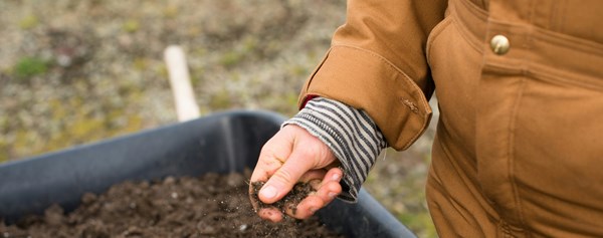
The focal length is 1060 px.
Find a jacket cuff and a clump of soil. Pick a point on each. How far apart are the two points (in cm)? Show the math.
Jacket cuff: pixel (373, 92), depth ≈ 118.4 cm
Clump of soil: pixel (286, 199), depth ≈ 117.7 cm
Offset in the image plane ≈ 15.2 cm
Depth offset = 118.4 - 117.7 = 0.7 cm
Total distance = √(offset in the image plane² + depth offset²) = √(15.2² + 0.7²) = 15.2 cm
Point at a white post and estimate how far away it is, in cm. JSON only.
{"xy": [181, 83], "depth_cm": 193.8}
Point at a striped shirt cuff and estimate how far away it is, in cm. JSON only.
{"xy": [344, 139], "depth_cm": 117.2}
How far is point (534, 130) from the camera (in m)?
1.027
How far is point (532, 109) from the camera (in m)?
1.022
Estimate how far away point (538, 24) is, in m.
1.003
